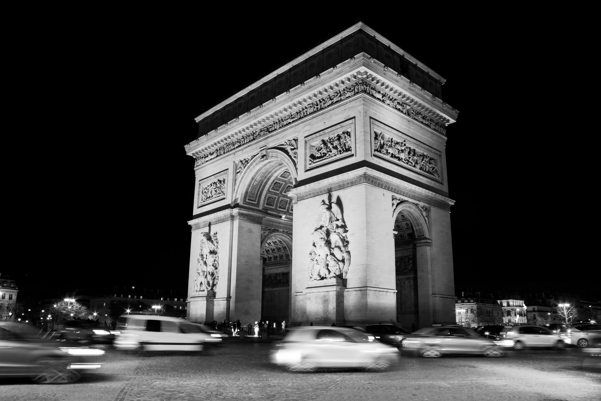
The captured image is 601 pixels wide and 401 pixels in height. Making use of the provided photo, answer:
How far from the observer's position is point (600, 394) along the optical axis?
30.6ft

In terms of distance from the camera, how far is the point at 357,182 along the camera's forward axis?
86.5ft

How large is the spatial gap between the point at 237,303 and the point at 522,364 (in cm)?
1991

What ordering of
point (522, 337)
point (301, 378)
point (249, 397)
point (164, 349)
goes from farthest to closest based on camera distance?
point (522, 337) → point (164, 349) → point (301, 378) → point (249, 397)

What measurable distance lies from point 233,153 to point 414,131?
40.1 feet

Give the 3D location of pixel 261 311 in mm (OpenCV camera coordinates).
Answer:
(-2910, 8234, 39188)

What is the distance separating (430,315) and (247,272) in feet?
37.7

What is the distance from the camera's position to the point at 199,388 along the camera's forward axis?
31.9ft

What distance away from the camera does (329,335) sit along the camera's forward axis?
13.1 m

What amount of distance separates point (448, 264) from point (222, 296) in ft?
45.5

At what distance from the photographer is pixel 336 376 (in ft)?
39.9

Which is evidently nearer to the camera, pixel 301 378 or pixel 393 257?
pixel 301 378

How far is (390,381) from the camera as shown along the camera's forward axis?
11.1 m

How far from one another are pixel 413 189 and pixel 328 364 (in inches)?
698

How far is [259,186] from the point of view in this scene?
34812mm

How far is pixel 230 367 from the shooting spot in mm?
13891

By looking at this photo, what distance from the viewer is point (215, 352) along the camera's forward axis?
63.0ft

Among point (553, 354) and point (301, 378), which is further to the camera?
point (553, 354)

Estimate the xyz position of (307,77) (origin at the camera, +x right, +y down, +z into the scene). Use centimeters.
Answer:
(40, -723, 3091)

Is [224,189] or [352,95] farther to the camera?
[224,189]

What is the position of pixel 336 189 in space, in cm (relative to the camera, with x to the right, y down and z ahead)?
(186, -57, 2742)

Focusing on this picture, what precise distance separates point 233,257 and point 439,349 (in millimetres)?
18113

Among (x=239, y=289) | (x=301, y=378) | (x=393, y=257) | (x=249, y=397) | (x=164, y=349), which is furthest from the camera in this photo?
(x=239, y=289)
